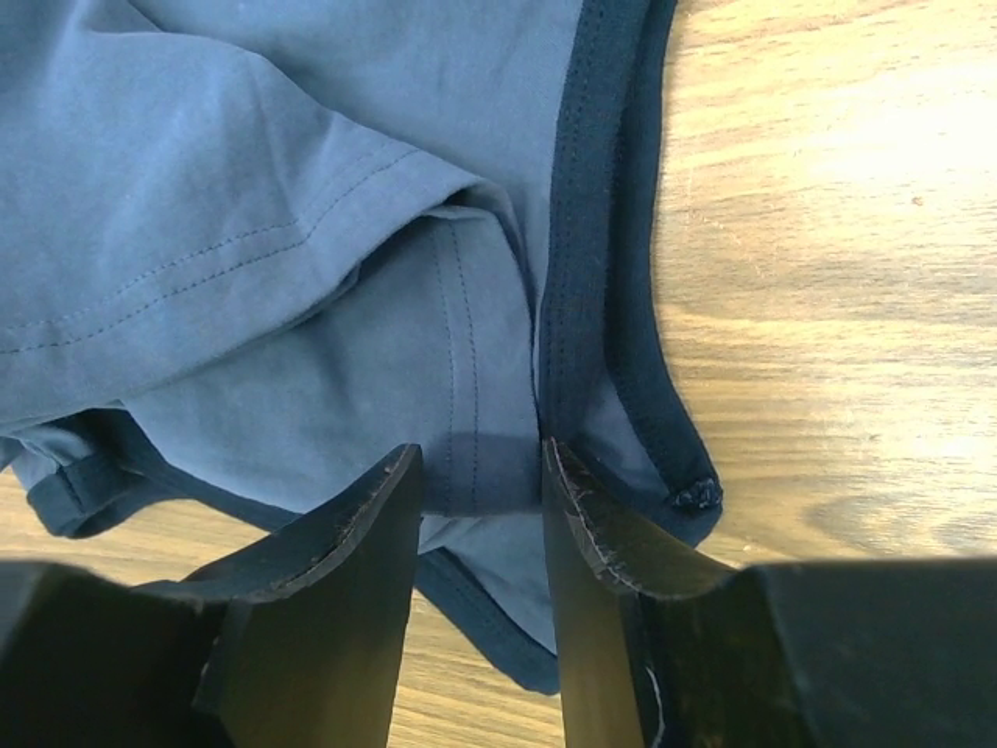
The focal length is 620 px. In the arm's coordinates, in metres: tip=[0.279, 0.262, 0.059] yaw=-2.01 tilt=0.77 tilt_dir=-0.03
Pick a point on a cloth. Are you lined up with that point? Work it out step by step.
Cloth: pixel (313, 234)
Going straight down, the gripper lands at: (500, 443)
Offset right in the image ≈ -0.041 m
Offset up in the image ≈ 0.055 m
Image right, in the arm's axes = (cos(yaw), sin(yaw)) = (cos(-2.01), sin(-2.01)) = (-0.425, -0.905)
Image up, in the arm's axes = (-sin(yaw), cos(yaw)) = (0.905, -0.425)
Move = offset right × image right + offset up × image up = -0.041 × (-0.425, -0.905) + 0.055 × (0.905, -0.425) = (0.067, 0.014) m
Target = tip + move = (0.279, 0.262) + (0.067, 0.014) = (0.346, 0.276) m
Distance to move = √(0.067² + 0.014²) = 0.068 m
Lined up (within 0.02 m)? 0.068 ≥ 0.02, so no
